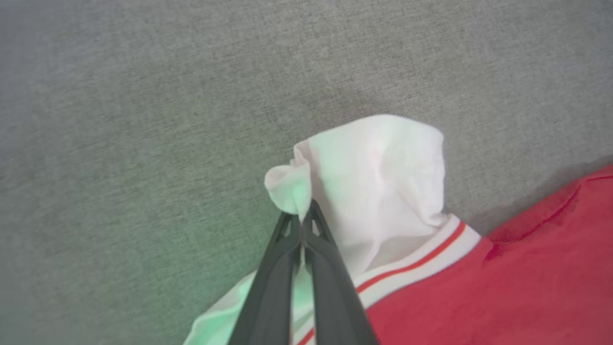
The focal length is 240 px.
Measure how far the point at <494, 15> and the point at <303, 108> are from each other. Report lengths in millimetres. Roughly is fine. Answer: Roughly 144 mm
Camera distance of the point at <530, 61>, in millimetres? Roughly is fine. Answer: Roughly 151 mm
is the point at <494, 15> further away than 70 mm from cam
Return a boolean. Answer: True
